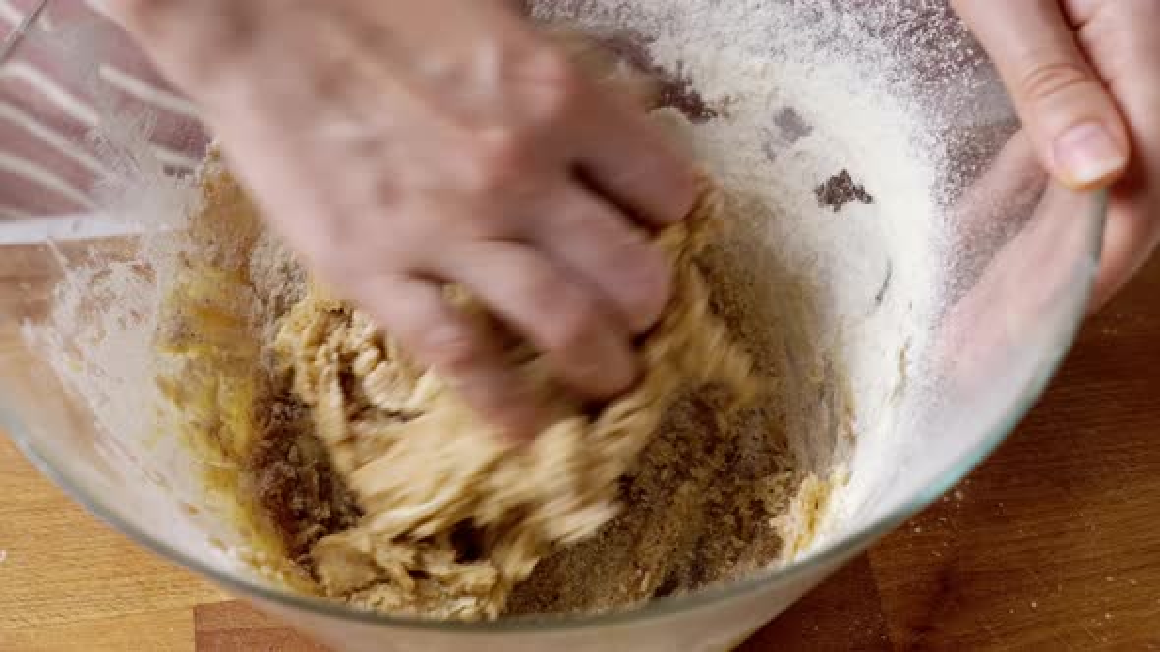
### What's the depth of the dough in this frame? Report lengths in mm.
467

### From this vantage point, how far off is the spot at [1153, 427]? Report lengths in mm.
529

### Compare the spot at [197, 385] with the spot at [449, 18]: which one is closer to the camera?
spot at [449, 18]

### Camera distance of the spot at [337, 340]? Report lengths in mm.
507

